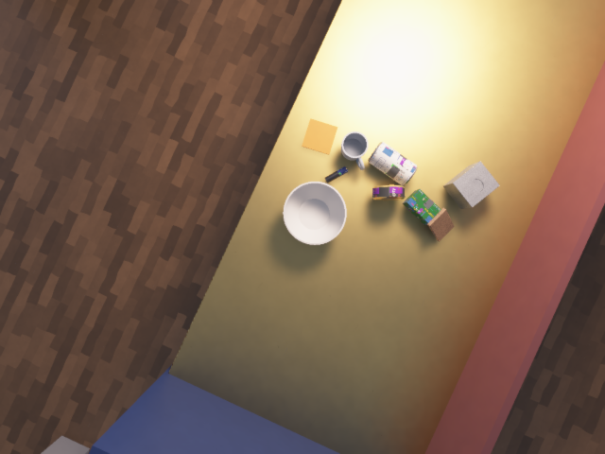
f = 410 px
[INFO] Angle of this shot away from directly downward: 1 deg
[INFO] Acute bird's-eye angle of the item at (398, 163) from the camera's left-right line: 35 deg
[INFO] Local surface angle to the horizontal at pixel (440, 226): 45 deg
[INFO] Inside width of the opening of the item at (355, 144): 6.3 cm
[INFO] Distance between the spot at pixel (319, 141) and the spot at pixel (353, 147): 9.4 cm
